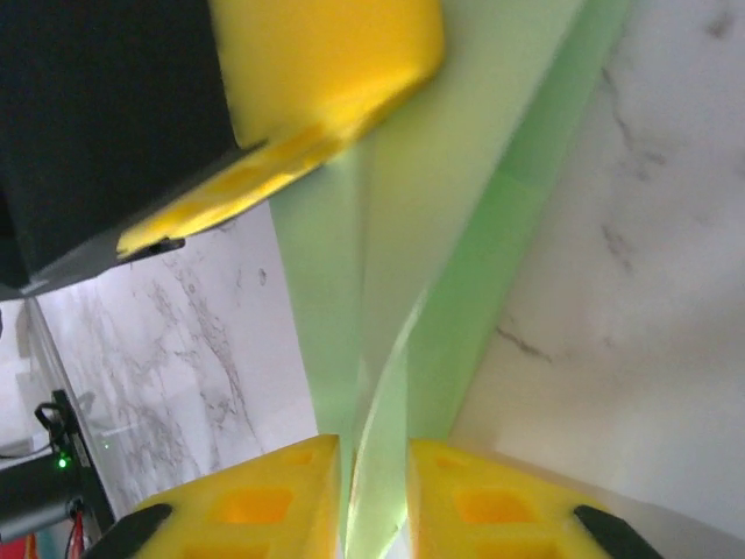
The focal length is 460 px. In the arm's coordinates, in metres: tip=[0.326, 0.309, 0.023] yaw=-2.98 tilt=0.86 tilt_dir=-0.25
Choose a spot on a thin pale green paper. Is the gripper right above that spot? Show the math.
Thin pale green paper: at (381, 195)
Spot straight below the gripper: (399, 448)
Gap right in the image ≈ -0.005 m
Gap up in the image ≈ 0.054 m
Image right, in the arm's axes = (cos(yaw), sin(yaw)) = (cos(-2.98), sin(-2.98)) = (-0.987, -0.161)
Image up, in the arm's axes = (-sin(yaw), cos(yaw)) = (0.161, -0.987)
Move = gap right × image right + gap up × image up = -0.005 × (-0.987, -0.161) + 0.054 × (0.161, -0.987) = (0.014, -0.052) m
Target = tip + move = (0.326, 0.309) + (0.014, -0.052) = (0.340, 0.257) m
Length of the move = √(0.014² + (-0.052)²) = 0.054 m
Lined up (within 0.02 m)? 0.054 ≥ 0.02, so no
